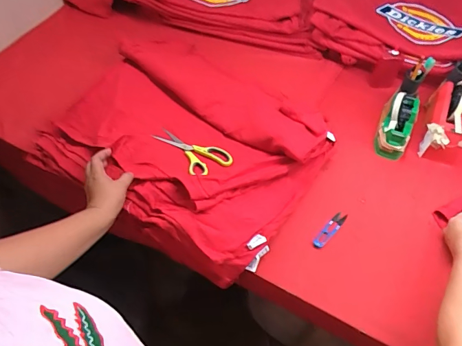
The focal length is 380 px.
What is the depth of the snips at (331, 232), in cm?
77.2
